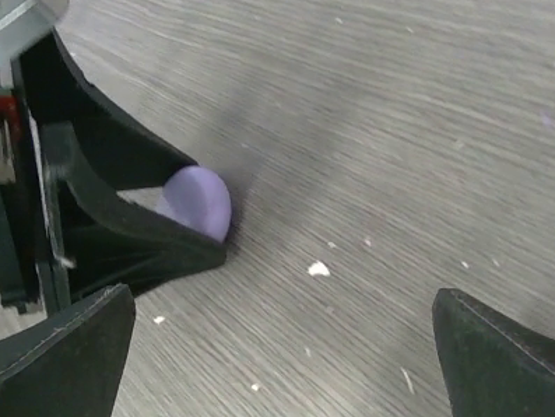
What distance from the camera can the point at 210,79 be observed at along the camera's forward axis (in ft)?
1.106

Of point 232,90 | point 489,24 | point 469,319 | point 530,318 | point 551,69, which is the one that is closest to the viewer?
point 469,319

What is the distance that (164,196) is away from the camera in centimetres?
29.4

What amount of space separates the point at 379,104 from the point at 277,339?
11.9cm

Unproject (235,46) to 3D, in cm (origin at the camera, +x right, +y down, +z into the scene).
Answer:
(-2.5, -9.6, 33.2)

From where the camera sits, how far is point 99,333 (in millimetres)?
127

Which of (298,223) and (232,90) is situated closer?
(298,223)

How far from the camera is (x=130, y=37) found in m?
0.406

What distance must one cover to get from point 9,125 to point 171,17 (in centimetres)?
22.0

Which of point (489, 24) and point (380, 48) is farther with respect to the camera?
point (380, 48)

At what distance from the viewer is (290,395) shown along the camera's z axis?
0.241 metres

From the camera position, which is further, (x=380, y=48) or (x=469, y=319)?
(x=380, y=48)

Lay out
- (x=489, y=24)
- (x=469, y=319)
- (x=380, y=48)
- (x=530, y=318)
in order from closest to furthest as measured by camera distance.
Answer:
(x=469, y=319), (x=530, y=318), (x=489, y=24), (x=380, y=48)

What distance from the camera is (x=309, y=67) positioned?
0.290 m

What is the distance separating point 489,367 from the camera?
0.106m

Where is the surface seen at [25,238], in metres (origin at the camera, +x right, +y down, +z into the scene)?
(-0.094, 0.011, 0.205)

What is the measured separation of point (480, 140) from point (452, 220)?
0.035 meters

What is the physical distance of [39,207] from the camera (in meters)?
0.207

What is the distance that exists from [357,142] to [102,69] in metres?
0.243

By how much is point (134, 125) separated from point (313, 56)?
0.099 meters

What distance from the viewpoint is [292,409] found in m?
0.238

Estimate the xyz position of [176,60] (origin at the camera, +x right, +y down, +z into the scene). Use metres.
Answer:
(-0.066, -0.096, 0.364)
